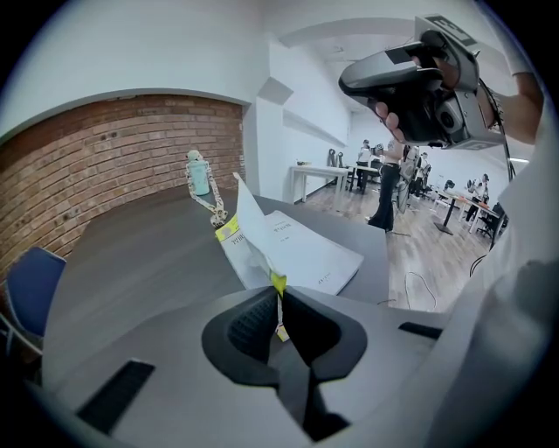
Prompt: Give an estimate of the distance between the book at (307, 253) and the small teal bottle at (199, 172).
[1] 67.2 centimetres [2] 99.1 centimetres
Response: 1

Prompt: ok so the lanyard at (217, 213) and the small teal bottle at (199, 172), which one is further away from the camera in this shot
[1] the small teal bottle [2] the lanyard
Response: 1

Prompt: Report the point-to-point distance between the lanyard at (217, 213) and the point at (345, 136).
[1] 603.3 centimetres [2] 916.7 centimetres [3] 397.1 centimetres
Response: 1

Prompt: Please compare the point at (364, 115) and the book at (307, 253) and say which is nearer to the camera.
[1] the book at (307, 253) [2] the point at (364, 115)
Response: 1

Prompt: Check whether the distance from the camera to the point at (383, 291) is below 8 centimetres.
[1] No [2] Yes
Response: 1

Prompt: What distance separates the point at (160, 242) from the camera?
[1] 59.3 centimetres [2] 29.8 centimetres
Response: 2

